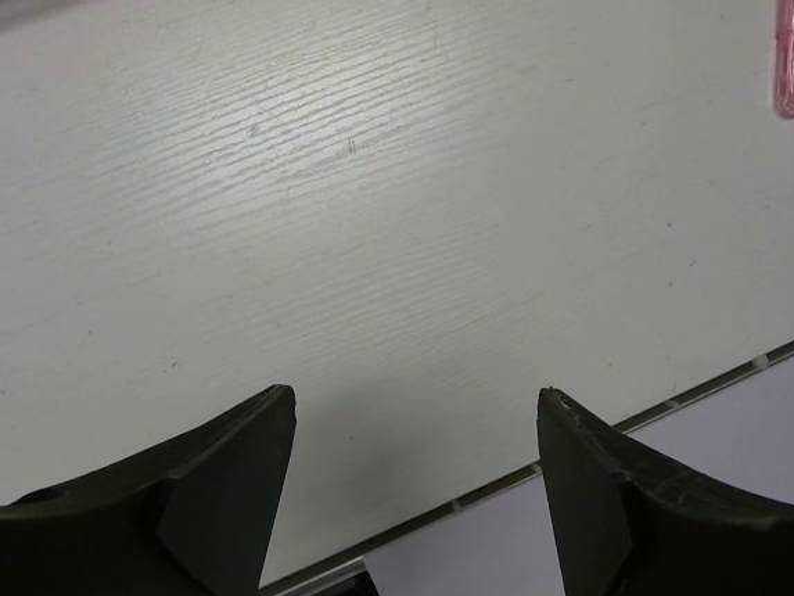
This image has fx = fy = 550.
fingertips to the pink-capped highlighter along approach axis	24.4 cm
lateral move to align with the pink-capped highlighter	20.7 cm to the right
